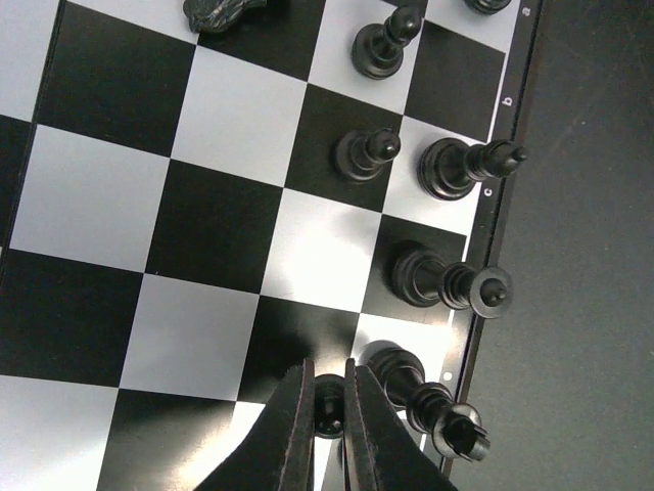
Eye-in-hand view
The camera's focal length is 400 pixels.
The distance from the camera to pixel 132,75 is 10.3 centimetres.
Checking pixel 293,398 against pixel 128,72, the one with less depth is pixel 293,398.
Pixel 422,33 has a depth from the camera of 12.5 centimetres.
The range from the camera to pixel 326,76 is 11.7 centimetres.
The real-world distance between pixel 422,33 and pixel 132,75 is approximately 8.6 centimetres.
